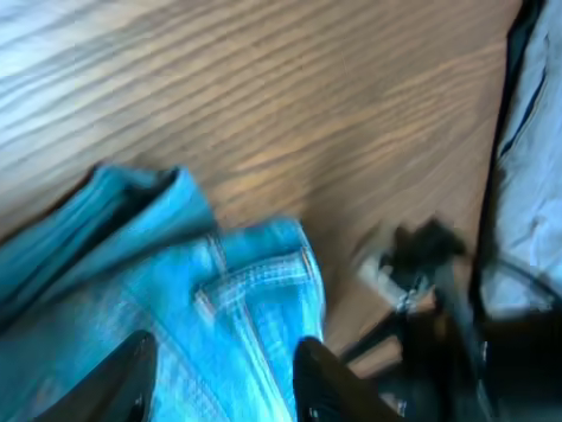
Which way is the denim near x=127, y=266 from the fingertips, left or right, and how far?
4.2 cm left

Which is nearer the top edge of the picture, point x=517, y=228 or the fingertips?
Point x=517, y=228

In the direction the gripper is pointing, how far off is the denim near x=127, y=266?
Approximately 6.8 cm

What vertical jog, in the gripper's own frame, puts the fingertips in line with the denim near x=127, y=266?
2.0 cm down

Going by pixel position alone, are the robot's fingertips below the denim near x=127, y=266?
Yes

